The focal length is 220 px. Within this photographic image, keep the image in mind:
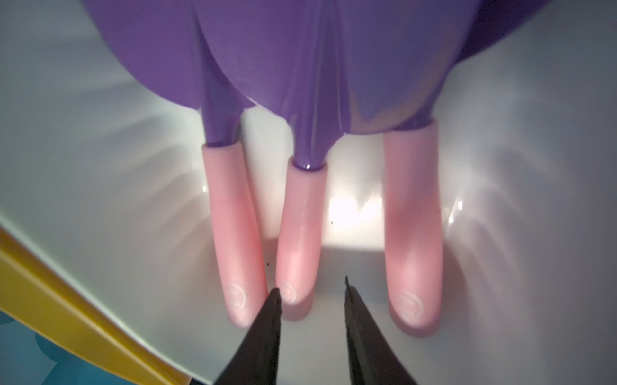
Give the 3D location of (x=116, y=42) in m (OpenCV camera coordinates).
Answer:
(-0.070, -0.047, 0.078)

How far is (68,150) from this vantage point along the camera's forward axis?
0.073m

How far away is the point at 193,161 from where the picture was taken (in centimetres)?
11.5

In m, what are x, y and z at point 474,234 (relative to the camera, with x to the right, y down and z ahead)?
(0.069, 0.021, 0.090)

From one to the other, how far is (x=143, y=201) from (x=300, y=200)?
0.072 meters

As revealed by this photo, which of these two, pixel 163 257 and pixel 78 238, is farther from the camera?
pixel 163 257

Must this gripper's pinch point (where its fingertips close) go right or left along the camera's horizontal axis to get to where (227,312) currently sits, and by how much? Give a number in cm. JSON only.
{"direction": "left", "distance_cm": 4.9}

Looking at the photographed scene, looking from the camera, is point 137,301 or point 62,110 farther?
point 137,301

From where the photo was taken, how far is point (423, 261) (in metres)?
0.082

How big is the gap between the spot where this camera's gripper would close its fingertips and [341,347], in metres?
0.044

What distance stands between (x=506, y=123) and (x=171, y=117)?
13.2 centimetres

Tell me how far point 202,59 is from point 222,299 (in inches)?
4.73

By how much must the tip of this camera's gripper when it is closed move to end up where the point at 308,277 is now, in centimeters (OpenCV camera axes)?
(0.0, -0.6, 1.4)

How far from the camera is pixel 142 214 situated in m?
0.098

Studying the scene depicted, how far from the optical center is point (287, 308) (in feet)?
0.395

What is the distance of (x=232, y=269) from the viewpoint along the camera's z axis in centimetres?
11.1

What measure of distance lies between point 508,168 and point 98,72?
0.146 m

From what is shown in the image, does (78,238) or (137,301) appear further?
(137,301)

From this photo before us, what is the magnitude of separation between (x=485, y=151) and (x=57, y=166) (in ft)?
0.478

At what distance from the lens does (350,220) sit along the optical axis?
111 millimetres

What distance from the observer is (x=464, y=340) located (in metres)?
0.093

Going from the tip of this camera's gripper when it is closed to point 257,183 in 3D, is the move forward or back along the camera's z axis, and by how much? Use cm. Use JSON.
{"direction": "forward", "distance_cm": 2.0}

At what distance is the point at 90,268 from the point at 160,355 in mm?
58

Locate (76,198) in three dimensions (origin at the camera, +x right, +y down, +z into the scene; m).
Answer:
(-0.082, 0.006, 0.076)

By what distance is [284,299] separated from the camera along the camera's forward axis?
0.382ft
